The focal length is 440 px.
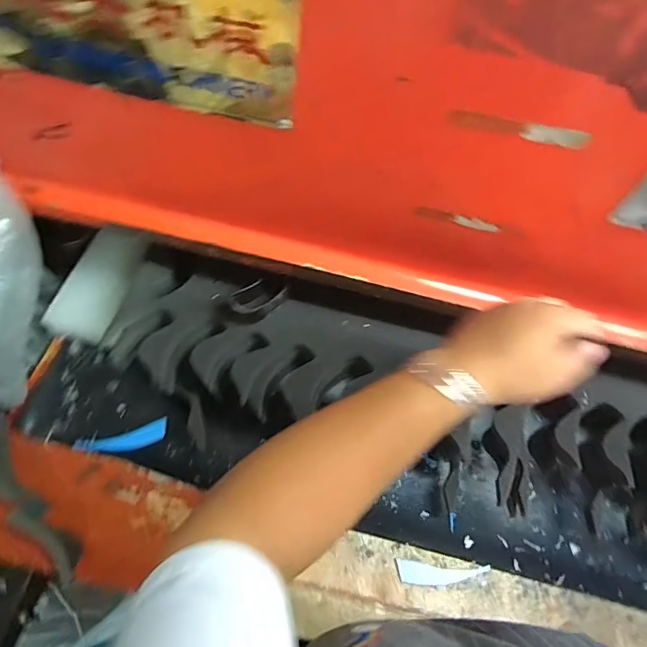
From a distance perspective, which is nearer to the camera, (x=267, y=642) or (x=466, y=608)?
(x=267, y=642)

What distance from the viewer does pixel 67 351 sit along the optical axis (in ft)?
1.83

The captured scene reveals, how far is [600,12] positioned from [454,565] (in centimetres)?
48.7

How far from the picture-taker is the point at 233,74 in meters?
0.32

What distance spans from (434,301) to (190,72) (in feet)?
1.00

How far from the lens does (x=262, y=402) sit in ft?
1.64

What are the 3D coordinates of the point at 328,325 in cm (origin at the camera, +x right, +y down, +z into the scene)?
(0.5, 0.2, 50.9)

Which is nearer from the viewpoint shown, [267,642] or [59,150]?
[267,642]

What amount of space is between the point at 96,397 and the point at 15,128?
12.04 inches

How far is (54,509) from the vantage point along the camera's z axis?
445mm

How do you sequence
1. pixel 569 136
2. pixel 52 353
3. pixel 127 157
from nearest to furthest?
pixel 569 136, pixel 127 157, pixel 52 353

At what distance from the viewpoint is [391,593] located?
0.45m

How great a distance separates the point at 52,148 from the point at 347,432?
387mm

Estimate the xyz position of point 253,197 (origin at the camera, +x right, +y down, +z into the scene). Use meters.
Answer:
(-0.068, -0.123, 0.421)

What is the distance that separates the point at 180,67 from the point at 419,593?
528 mm

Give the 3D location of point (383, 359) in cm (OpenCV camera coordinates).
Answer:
(6.7, 3.9, 49.3)

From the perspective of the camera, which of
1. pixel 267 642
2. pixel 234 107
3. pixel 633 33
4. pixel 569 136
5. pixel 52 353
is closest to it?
pixel 267 642

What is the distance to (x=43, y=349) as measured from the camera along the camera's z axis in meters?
0.57

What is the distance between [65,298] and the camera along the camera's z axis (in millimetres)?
548

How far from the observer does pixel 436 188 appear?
1.237 feet

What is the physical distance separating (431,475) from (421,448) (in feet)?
0.81

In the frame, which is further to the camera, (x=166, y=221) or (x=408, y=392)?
(x=166, y=221)

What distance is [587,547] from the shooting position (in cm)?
50.6
